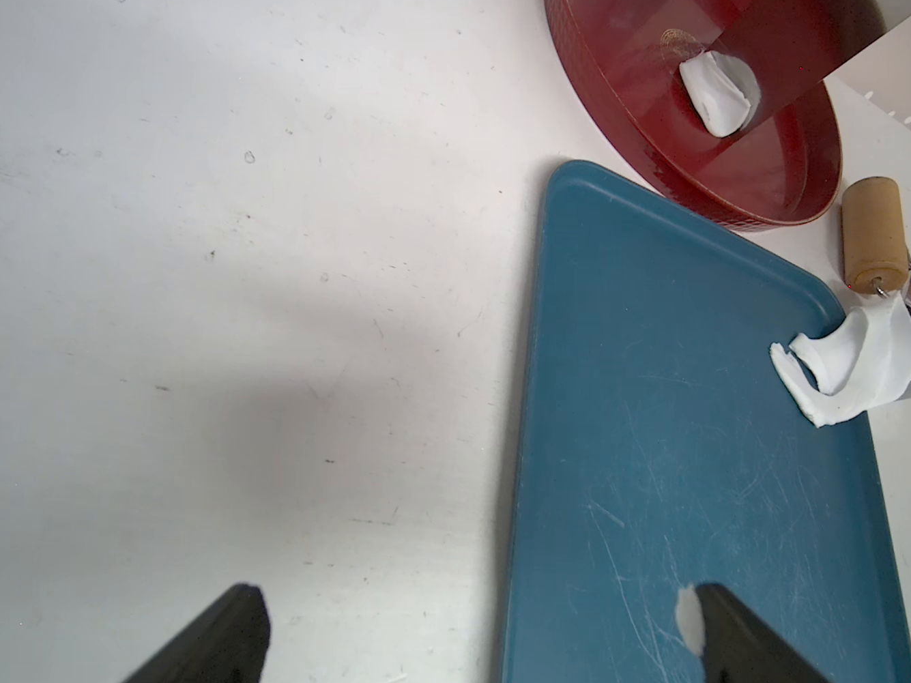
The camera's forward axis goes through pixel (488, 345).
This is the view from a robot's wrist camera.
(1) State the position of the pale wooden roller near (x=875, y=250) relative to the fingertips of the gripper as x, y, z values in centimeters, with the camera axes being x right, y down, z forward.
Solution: (31.5, -11.9, 27.3)
